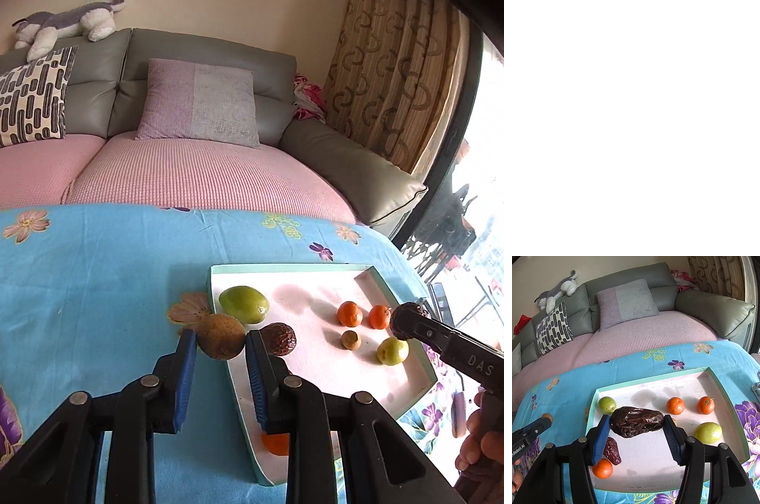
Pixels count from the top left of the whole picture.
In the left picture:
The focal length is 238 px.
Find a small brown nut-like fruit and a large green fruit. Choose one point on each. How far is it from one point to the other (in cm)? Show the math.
Small brown nut-like fruit: pixel (351, 339), depth ≈ 24.2 cm
Large green fruit: pixel (244, 305), depth ≈ 23.4 cm
Difference across the image ≈ 13.9 cm
Depth difference = 24.2 - 23.4 = 0.8 cm
Total distance = √(difference across the image² + depth difference²) = √(13.9² + 0.8²) = 13.9 cm
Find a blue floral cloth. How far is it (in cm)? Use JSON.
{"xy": [58, 294], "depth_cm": 22.5}
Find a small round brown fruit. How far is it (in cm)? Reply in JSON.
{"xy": [220, 336], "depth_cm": 11.7}
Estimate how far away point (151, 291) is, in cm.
26.0
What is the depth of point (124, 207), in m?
0.352
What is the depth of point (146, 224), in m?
0.333
